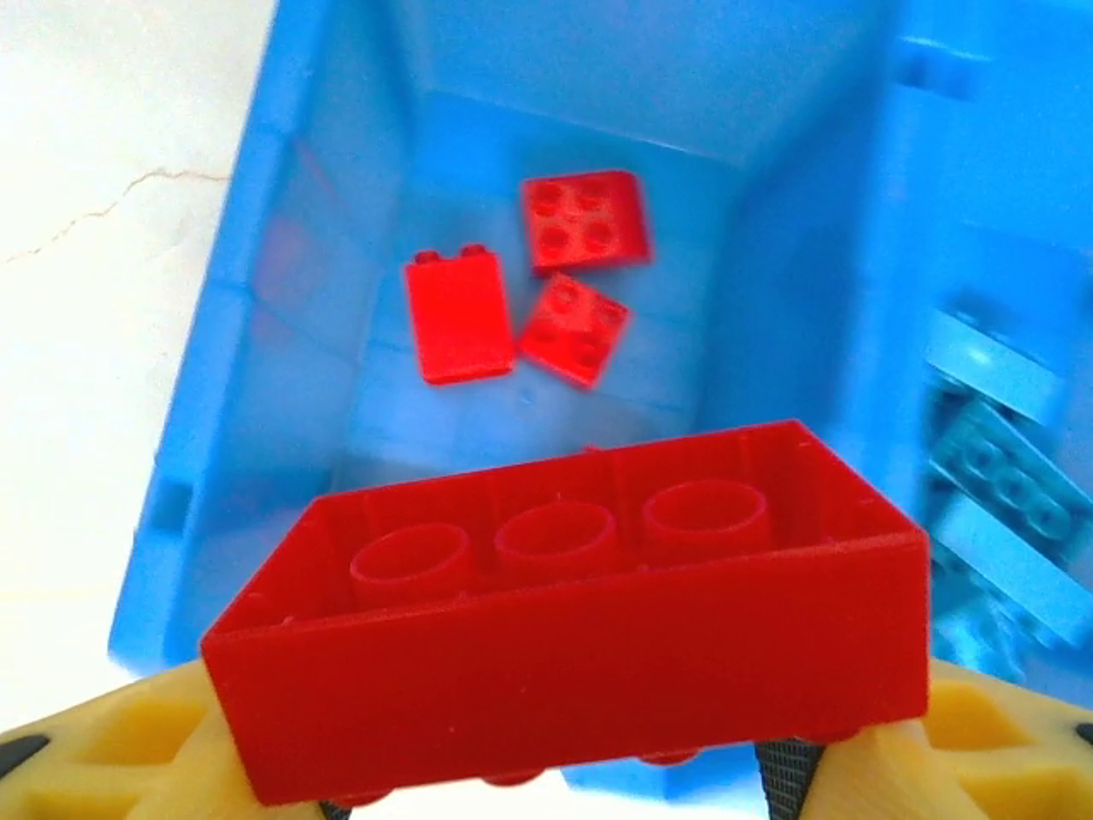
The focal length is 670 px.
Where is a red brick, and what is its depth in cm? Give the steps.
Location: (581, 634)
Edges: (204, 661), (927, 565)
Span in the image = √((927 - 204)² + (661 - 565)²) = 729 px
True span ≈ 6.2 cm
Distance = focal length × true span / span in the image = 670 × 6.2 / 729 = 5.7 cm
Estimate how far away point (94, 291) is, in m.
0.246
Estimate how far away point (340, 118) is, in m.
0.178
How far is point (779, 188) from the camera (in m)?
0.218
